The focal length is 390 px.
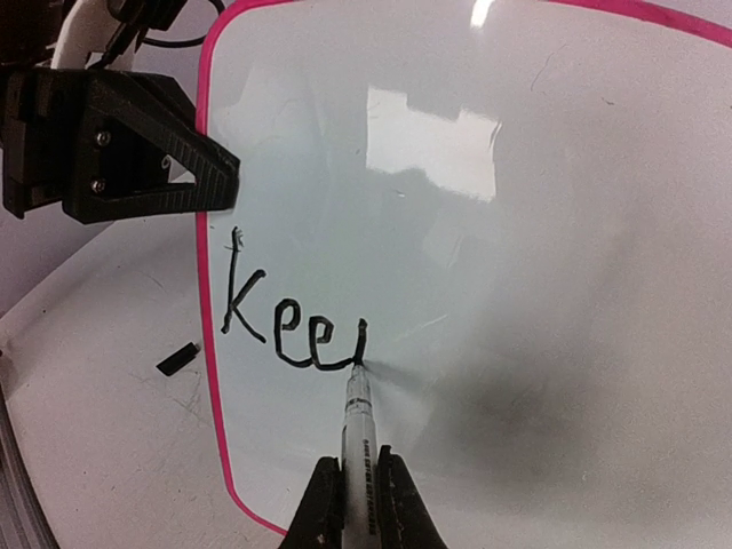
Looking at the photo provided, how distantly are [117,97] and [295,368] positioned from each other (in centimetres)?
13.2

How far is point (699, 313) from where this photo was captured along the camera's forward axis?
3.52 inches

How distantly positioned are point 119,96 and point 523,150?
146mm

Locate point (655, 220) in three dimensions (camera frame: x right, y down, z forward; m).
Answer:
(0.085, -0.016, 0.089)

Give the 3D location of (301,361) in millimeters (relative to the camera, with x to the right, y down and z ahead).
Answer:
(-22, 34, 155)

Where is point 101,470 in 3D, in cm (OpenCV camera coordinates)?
(-22.4, 17.0, 26.7)

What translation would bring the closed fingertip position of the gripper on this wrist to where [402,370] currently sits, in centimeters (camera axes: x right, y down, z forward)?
(1.4, -1.8, 4.4)

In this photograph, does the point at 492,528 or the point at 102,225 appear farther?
the point at 102,225

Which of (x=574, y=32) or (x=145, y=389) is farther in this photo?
(x=145, y=389)

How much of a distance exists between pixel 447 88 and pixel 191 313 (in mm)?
357

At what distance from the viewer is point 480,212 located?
0.362ft

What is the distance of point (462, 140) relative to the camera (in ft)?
0.347

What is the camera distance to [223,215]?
149 mm

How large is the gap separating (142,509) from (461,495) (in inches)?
9.95

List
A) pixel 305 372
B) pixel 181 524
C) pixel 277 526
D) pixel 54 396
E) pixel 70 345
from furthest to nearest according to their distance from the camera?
pixel 70 345 → pixel 54 396 → pixel 181 524 → pixel 277 526 → pixel 305 372

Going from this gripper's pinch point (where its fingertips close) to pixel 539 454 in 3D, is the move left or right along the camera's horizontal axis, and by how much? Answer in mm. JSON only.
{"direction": "right", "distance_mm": 65}

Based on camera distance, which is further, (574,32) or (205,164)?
(205,164)

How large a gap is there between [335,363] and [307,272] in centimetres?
3.6

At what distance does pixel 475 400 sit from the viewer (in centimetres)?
12.9

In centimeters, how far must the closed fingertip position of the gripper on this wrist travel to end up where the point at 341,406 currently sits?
6.1

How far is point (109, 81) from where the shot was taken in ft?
0.405

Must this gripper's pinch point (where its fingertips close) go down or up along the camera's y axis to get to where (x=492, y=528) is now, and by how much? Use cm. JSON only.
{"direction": "down", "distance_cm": 6.1}

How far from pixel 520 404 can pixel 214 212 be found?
136 millimetres

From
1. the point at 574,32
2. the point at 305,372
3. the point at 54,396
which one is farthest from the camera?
the point at 54,396

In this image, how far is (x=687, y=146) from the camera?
79mm

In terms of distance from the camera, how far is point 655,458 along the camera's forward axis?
106 mm

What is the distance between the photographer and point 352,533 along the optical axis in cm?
7.1
